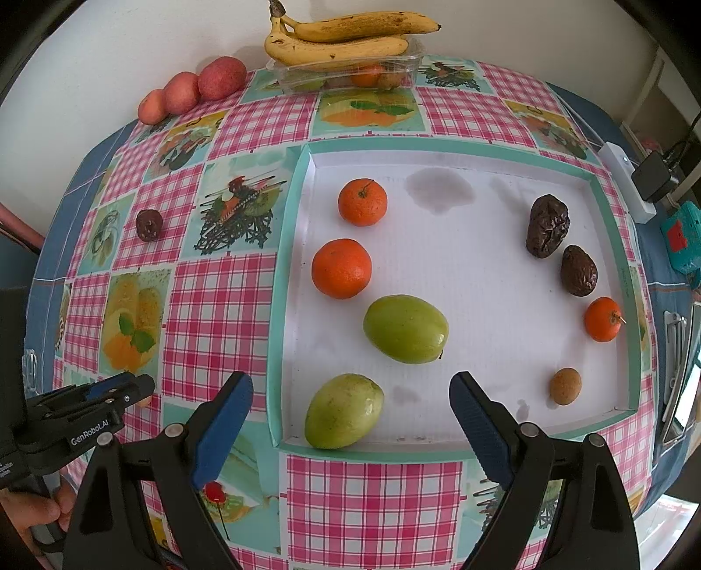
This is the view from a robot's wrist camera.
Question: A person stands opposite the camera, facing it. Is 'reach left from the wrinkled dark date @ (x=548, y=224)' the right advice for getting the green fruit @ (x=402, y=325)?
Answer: no

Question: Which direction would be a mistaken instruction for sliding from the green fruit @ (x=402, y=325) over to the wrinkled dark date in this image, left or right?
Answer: left

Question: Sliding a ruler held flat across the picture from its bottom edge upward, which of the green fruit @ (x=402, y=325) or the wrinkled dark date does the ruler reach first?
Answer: the green fruit

